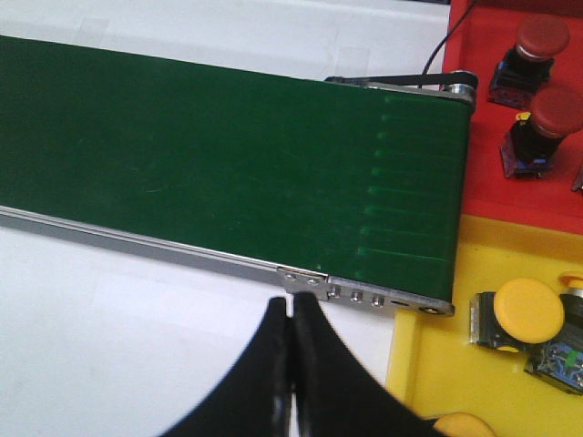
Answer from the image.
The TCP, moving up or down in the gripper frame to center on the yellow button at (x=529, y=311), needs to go 75 millimeters down.
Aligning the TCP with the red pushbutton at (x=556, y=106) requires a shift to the right.
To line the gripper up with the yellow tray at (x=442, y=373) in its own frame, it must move 151 millimeters down.
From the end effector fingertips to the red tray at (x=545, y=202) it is 318 millimeters.
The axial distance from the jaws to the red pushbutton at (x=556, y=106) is 207 millimeters.
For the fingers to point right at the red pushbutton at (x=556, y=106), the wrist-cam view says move up.
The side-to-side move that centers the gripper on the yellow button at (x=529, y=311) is 136 millimeters to the right.
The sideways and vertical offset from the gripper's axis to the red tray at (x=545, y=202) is 204 millimeters to the right and 51 millimeters down.
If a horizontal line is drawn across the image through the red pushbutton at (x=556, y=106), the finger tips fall below it.
